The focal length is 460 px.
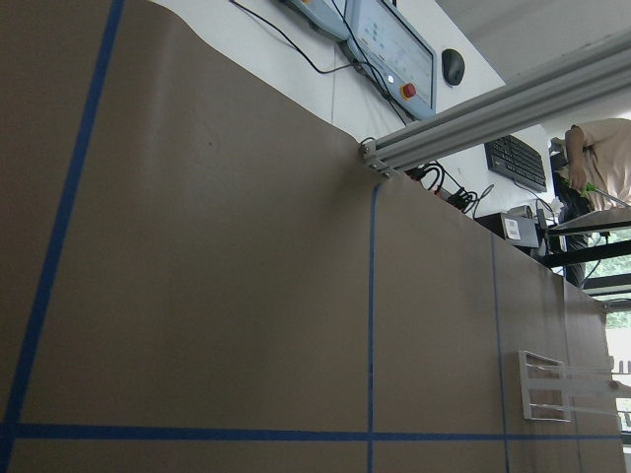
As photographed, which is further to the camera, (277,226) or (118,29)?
(277,226)

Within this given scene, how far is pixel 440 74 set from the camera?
1.186 m

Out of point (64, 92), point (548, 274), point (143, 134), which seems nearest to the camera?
point (64, 92)

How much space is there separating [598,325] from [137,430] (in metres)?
1.459

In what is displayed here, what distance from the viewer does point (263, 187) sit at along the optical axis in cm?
53.0

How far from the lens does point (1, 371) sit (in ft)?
1.053

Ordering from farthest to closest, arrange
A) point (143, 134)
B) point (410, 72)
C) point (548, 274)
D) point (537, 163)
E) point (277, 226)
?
point (537, 163) > point (548, 274) > point (410, 72) > point (277, 226) > point (143, 134)

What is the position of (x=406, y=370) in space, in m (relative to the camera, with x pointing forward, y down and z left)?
(0.662, 0.189, -0.131)

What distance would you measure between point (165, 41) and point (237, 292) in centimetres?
26.8

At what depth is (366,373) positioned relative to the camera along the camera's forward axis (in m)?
0.597

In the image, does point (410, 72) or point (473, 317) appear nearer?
point (473, 317)

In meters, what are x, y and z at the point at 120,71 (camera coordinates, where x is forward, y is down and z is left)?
(0.430, -0.158, 0.183)

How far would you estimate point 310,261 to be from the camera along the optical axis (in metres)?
0.562

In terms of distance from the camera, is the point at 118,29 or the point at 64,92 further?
the point at 118,29

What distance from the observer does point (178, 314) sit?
425mm

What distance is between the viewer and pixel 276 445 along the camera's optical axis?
0.475 metres

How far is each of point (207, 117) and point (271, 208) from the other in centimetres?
12.2

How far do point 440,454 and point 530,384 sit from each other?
34.4cm

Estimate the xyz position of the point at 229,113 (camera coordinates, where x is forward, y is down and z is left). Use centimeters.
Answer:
(51.5, -14.1, 9.7)

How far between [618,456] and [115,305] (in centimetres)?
148.9

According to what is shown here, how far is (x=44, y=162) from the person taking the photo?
1.205 feet

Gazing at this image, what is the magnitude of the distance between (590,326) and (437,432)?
35.76 inches

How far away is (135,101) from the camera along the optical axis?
1.426ft
